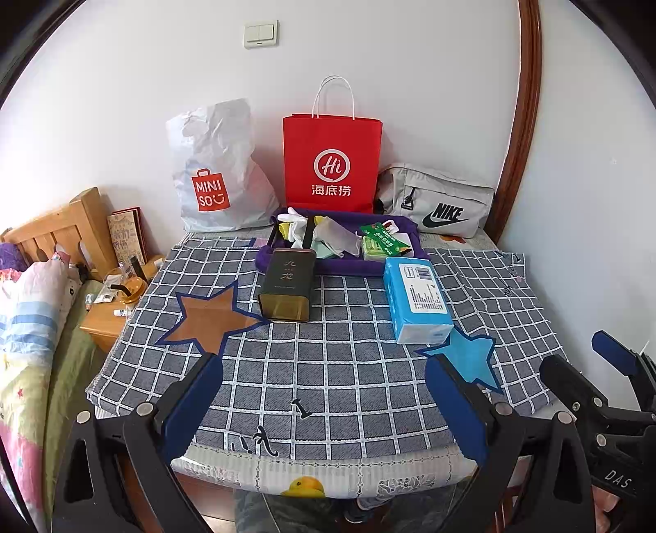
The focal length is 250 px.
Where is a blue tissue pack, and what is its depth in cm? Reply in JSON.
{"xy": [417, 302], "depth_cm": 37.5}
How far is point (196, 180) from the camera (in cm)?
48.0
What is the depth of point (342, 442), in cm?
26.8
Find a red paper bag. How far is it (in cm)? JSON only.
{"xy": [332, 162], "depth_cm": 54.3}
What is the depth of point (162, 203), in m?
0.695
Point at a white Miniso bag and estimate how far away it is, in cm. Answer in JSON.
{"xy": [217, 172], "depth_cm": 46.1}
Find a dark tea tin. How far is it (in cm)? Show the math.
Pixel: (287, 283)
Endpoints: (263, 281), (312, 287)
Size in pixels = √((312 − 263)² + (287 − 281)²) = 49 px
Actual size ≈ 7.9 cm
Distance = focal length × actual size / size in pixels = 250 × 7.9 / 49 = 40.3 cm
